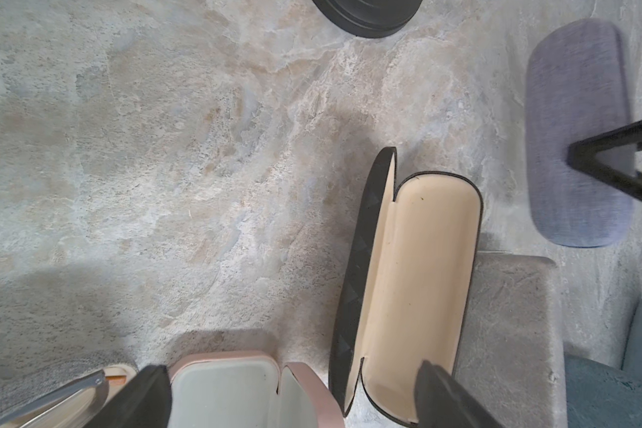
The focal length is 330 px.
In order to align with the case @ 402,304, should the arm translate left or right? Looks like right.
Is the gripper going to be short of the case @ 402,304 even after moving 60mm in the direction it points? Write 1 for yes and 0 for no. 1
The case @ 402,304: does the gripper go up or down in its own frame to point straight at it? Shift down.
